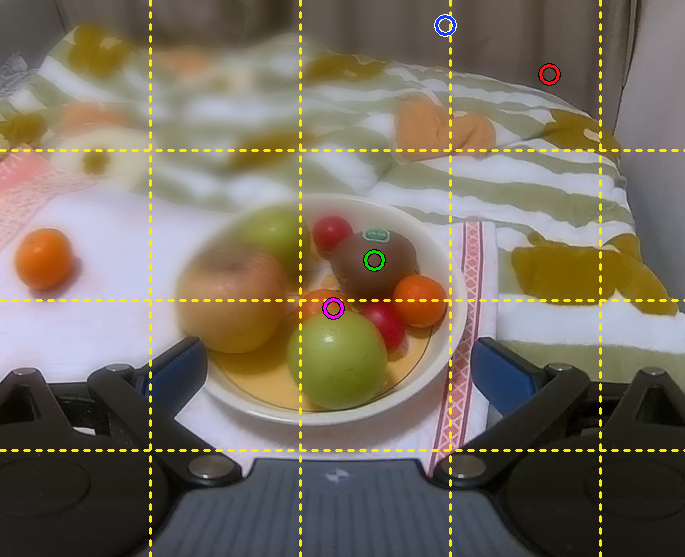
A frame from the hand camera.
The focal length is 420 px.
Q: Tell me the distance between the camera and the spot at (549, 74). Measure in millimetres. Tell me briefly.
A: I'd say 1174 mm.
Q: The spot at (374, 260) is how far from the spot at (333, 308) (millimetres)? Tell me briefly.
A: roughly 47 mm
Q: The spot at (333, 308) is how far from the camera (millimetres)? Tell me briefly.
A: About 267 mm.
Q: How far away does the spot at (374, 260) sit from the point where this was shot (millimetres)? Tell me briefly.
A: About 289 mm from the camera.
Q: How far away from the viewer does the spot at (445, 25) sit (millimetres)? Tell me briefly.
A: 1142 mm.
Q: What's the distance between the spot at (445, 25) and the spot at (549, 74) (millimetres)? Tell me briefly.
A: Close to 380 mm.
